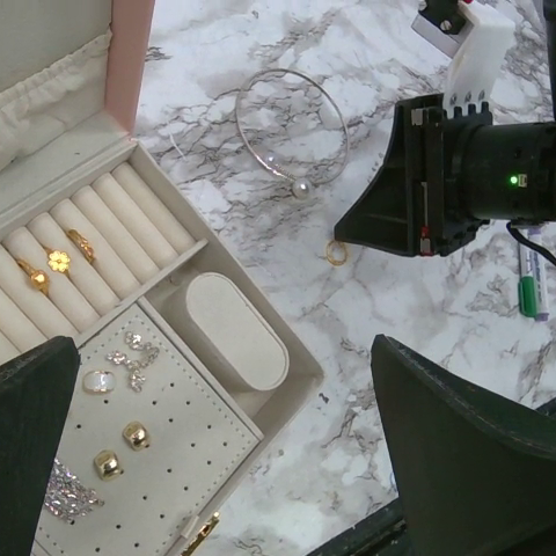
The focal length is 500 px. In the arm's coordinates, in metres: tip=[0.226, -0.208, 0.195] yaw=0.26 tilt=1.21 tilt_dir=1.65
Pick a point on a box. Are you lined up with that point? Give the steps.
Box: pixel (306, 383)
Spot straight below the gripper: (132, 382)
Error right in the image: about 0.096 m
Error up in the image: about 0.003 m
Image right, in the arm's axes = (cos(yaw), sin(yaw)) = (cos(0.26), sin(0.26)) = (0.966, 0.257)
Image up, in the arm's axes = (-sin(yaw), cos(yaw)) = (-0.257, 0.966)
Move = error right * image right + error up * image up = 0.096 * (0.966, 0.257) + 0.003 * (-0.257, 0.966) = (0.092, 0.028) m
New position = tip + move = (0.226, -0.208) + (0.092, 0.028) = (0.318, -0.180) m
Length of the move = sqrt(0.092^2 + 0.028^2) = 0.096 m
Lined up (within 0.02 m)? 0.096 >= 0.02, so no
